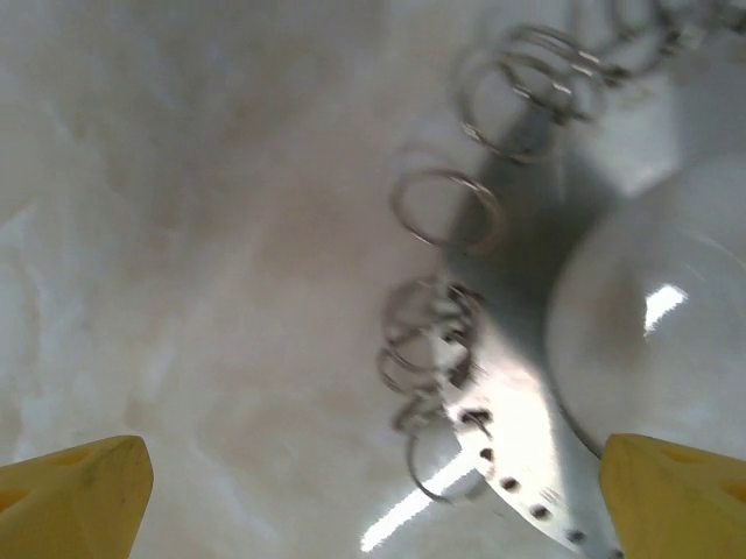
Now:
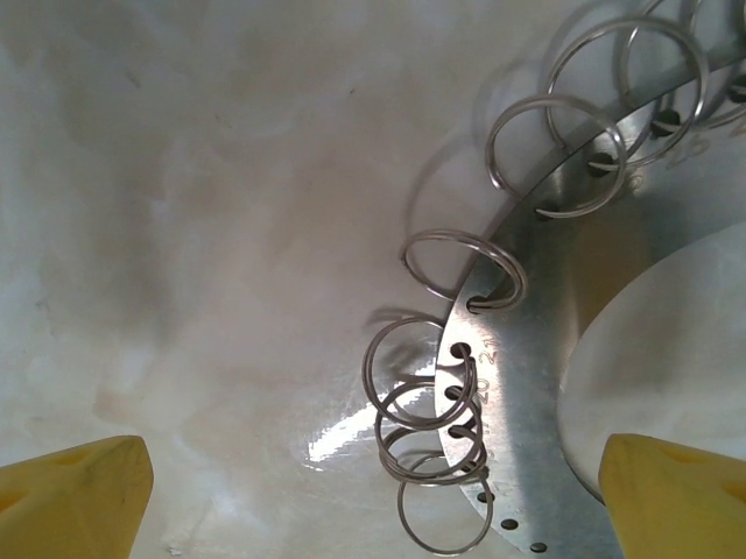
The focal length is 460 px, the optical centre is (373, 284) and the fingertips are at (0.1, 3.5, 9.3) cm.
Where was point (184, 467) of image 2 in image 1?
[198, 473]
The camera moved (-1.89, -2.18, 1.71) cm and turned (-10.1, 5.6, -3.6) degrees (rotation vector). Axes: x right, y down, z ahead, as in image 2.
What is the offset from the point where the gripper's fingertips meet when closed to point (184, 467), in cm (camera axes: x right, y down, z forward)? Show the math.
Match in image 1: (198, 473)
Lens distortion: small
Corrected for the turn = (198, 473) rotated by (10.1, -5.6, 3.6) degrees = (146, 377)
Parallax in y = 377 − 467 = -90 px
Pixels from centre = 377 − 284 = 93 px
Depth = (focal length × move down − pixels from centre × move ahead) ÷ parallax = (460 × (-2.18) − 93 × 1.71) ÷ (-90) = (-1002.8 − 159.03) ÷ (-90) = -1161.83 ÷ (-90) = 12.9 cm
Right of the camera = (x − centre x) × depth ÷ focal length = (184 − 373) × 12.9 ÷ 460 = -5.3 cm
Down from the camera = (y − centre y) × depth ÷ focal length = (467 − 284) × 12.9 ÷ 460 = 5.1 cm
From the fingertips = (right, down, depth) − fingertips = (-5.3, 5.1, 12.9) − (0.1, 3.5, 9.3) = (-5.4, 1.6, 3.6) cm
Between the fingers? no
